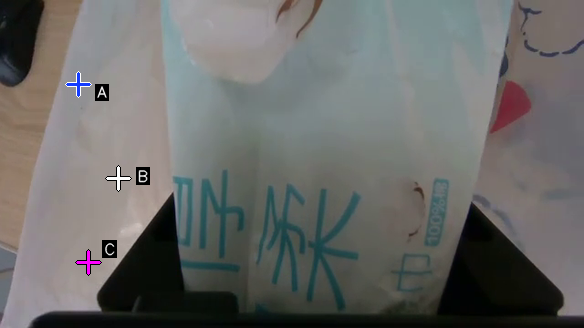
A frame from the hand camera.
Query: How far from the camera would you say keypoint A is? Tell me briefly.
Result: Approximately 0.248 metres.
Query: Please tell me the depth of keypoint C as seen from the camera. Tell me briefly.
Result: I'd estimate 0.246 metres.
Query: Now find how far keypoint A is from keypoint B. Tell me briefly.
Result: It comes to 0.086 metres.
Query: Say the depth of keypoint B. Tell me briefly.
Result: Looks like 0.247 metres.
